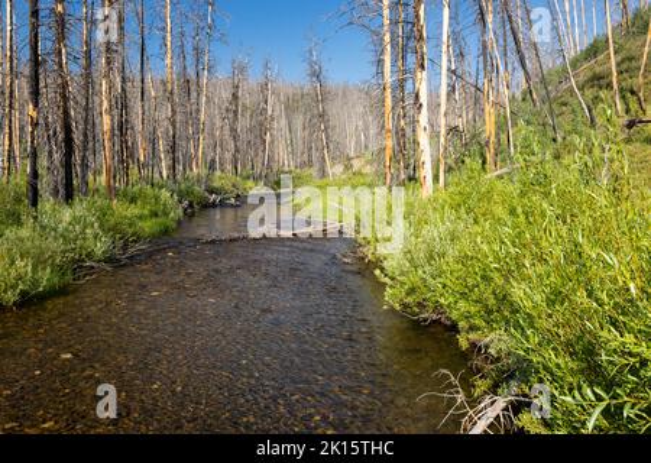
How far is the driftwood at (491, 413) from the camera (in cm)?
388.1
